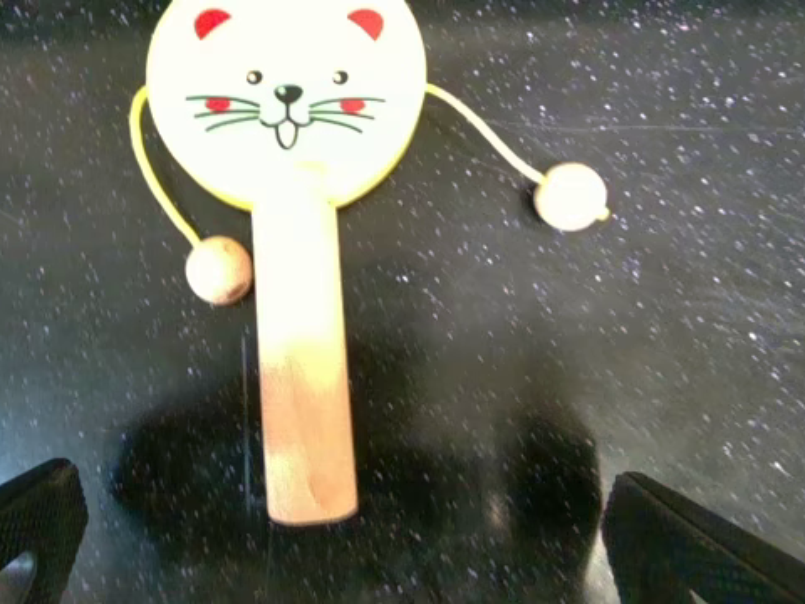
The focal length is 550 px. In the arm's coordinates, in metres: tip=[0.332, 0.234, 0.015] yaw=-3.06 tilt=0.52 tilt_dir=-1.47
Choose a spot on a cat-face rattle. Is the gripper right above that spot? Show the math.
Cat-face rattle: at (289, 252)
Where the gripper would land: (346, 475)
Offset right in the image: about -0.009 m
Offset up in the image: about 0.039 m
Image right, in the arm's axes = (cos(yaw), sin(yaw)) = (cos(-3.06), sin(-3.06)) = (-0.997, -0.082)
Image up, in the arm's axes = (-sin(yaw), cos(yaw)) = (0.082, -0.997)
Move = offset right * image right + offset up * image up = -0.009 * (-0.997, -0.082) + 0.039 * (0.082, -0.997) = (0.012, -0.038) m
Target = tip + move = (0.332, 0.234) + (0.012, -0.038) = (0.344, 0.196) m
Length of the move = sqrt(0.012^2 + (-0.038)^2) = 0.040 m
Lined up (within 0.02 m)? 0.040 >= 0.02, so no
